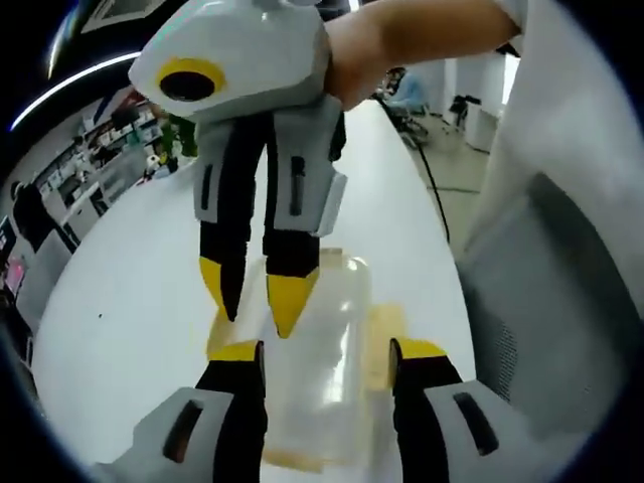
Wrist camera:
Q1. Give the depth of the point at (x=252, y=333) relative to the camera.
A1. 21.1 centimetres

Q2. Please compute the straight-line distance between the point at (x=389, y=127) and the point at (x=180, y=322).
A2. 88.6 centimetres

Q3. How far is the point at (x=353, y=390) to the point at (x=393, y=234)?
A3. 22.0 centimetres

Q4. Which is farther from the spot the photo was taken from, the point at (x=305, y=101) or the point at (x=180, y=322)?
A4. the point at (x=180, y=322)

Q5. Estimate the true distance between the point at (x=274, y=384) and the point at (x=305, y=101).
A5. 22.5 centimetres

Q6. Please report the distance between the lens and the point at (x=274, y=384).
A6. 17.0 centimetres

